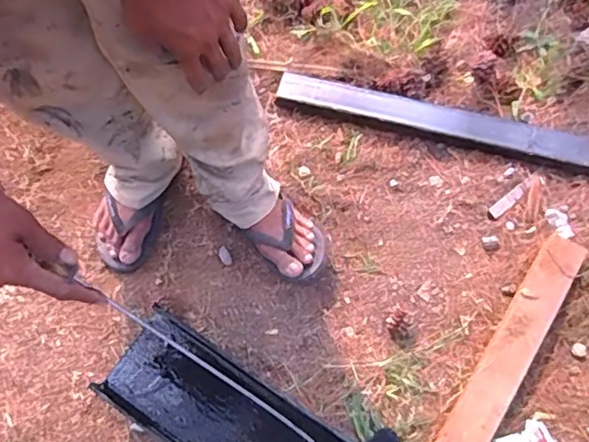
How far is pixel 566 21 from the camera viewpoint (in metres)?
1.082

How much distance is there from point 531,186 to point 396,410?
44.0 centimetres

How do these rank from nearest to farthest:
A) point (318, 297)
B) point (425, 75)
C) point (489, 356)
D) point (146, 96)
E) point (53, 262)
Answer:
point (53, 262) → point (146, 96) → point (489, 356) → point (318, 297) → point (425, 75)

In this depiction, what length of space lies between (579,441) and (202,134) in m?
0.718

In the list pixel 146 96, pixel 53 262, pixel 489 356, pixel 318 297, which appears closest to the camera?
pixel 53 262

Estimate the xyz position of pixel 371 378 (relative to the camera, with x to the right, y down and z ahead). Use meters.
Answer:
(0.120, 0.249, 0.856)

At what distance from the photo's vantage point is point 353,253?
0.957 meters

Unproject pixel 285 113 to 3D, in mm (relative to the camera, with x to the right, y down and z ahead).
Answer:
(-18, -192, 1052)

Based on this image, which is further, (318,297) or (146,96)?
(318,297)

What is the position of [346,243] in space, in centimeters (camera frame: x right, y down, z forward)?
(8.9, 4.3, 96.6)

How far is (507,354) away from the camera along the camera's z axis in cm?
82.0

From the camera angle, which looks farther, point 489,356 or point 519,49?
point 519,49

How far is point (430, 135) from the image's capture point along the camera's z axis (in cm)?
101.4

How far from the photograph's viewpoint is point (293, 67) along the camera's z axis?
1.081m

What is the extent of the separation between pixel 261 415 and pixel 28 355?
435mm

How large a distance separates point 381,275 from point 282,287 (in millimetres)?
168

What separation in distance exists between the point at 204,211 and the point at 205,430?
38.9 cm

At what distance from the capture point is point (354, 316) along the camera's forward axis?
36.03 inches

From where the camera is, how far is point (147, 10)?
1.824 ft

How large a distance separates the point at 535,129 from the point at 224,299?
1.990ft

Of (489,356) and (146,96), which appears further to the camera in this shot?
(489,356)

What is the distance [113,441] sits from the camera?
2.818 feet

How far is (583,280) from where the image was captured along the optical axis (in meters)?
0.882
